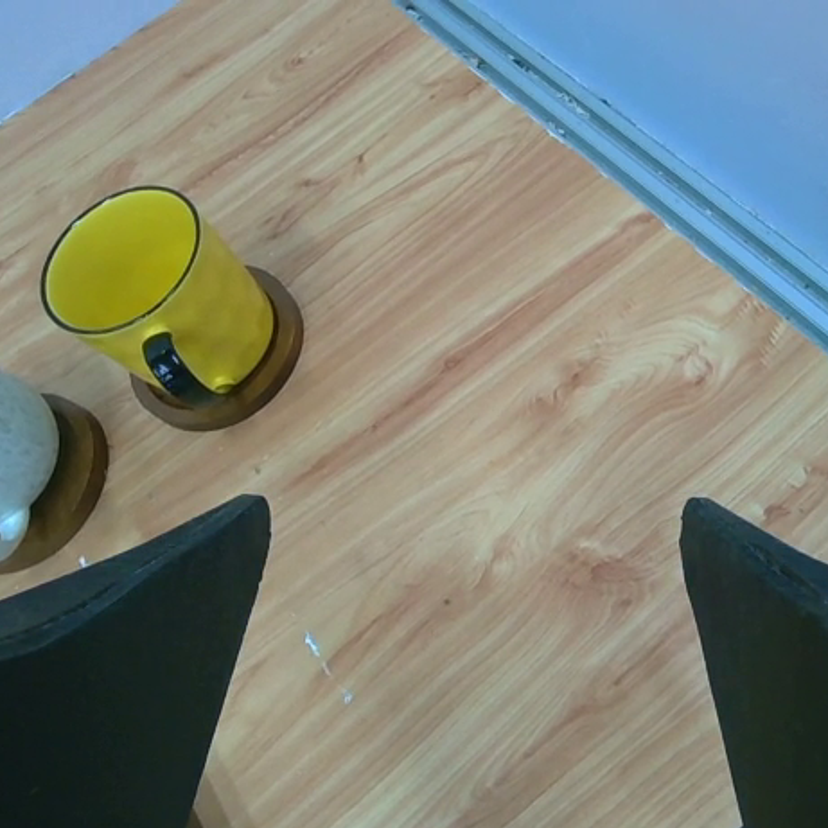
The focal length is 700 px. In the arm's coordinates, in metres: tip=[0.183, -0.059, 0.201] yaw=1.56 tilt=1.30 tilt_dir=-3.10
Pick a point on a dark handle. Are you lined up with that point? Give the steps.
Dark handle: pixel (160, 354)
Where the gripper would land if lowered straight down: (569, 638)
Offset right in the image ≈ -0.175 m
Offset up in the image ≈ 0.121 m
Image right, in the arm's axes = (cos(yaw), sin(yaw)) = (cos(1.56), sin(1.56)) = (0.011, 1.000)
Image up, in the arm's axes = (-sin(yaw), cos(yaw)) = (-1.000, 0.011)
Move = offset right × image right + offset up × image up = -0.175 × (0.011, 1.000) + 0.121 × (-1.000, 0.011) = (-0.123, -0.174) m
New position = tip + move = (0.183, -0.059) + (-0.123, -0.174) = (0.060, -0.233) m
Distance to move = √((-0.123)² + (-0.174)²) = 0.213 m
Lined up (within 0.02 m)? 0.213 ≥ 0.02, so no
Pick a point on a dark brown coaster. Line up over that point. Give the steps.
Dark brown coaster: pixel (61, 510)
Where the gripper would land if lowered straight down: (569, 638)
Offset right in the image ≈ -0.281 m
Offset up in the image ≈ 0.075 m
Image right, in the arm's axes = (cos(yaw), sin(yaw)) = (cos(1.56), sin(1.56)) = (0.011, 1.000)
Image up, in the arm's axes = (-sin(yaw), cos(yaw)) = (-1.000, 0.011)
Move = offset right × image right + offset up × image up = -0.281 × (0.011, 1.000) + 0.075 × (-1.000, 0.011) = (-0.078, -0.280) m
New position = tip + move = (0.183, -0.059) + (-0.078, -0.280) = (0.105, -0.339) m
Distance to move = √((-0.078)² + (-0.280)²) = 0.291 m
Lined up to begin with (within 0.02 m)? 0.291 ≥ 0.02, so no
